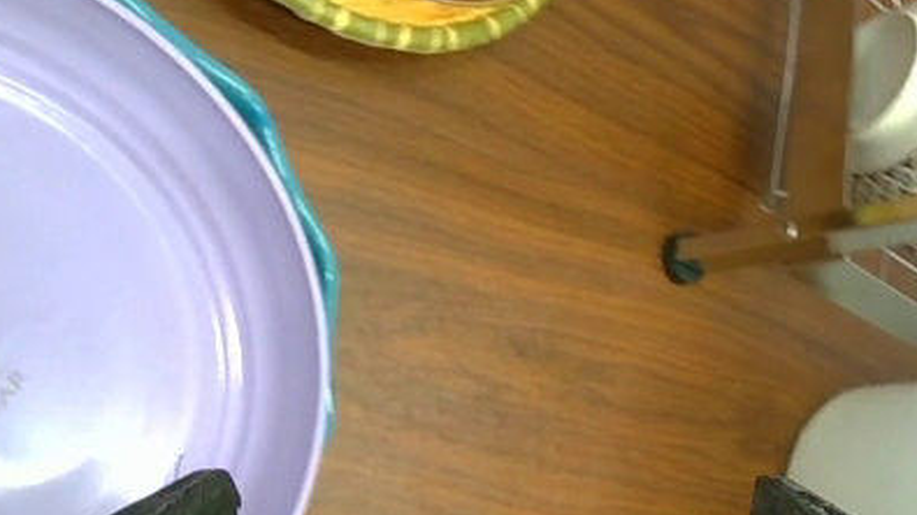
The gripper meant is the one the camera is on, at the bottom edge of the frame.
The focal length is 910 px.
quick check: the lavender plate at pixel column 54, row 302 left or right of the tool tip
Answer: Left.
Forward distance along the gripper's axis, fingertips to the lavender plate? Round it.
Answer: 8 cm.
